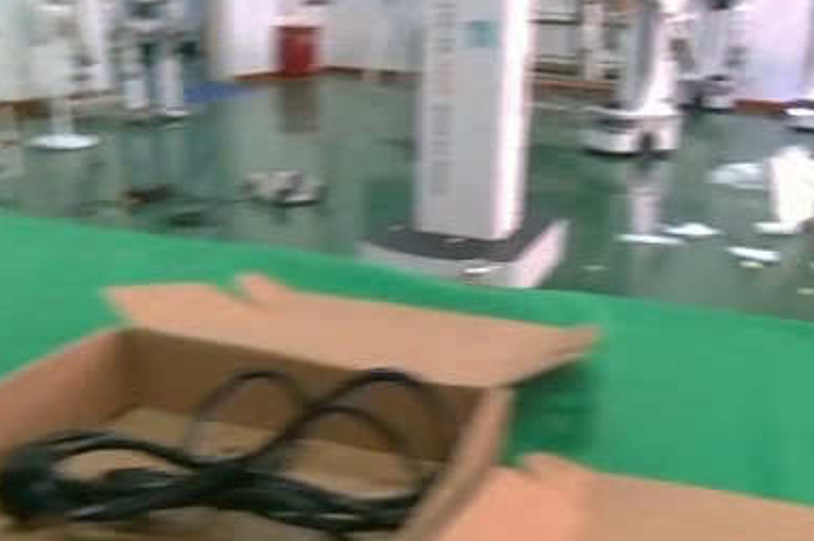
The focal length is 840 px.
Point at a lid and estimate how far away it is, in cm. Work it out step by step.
Pixel: (454, 350)
Endpoints: (109, 291), (564, 364)
Span in pixels = √((564 - 109)² + (364 - 291)²) = 461 px
Physical span ≈ 30.7 cm
Depth = focal length · physical span / span in pixels = 840 · 30.7 / 461 = 55.9 cm
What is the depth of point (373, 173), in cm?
475.6
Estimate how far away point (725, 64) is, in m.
6.401
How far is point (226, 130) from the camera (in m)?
5.720
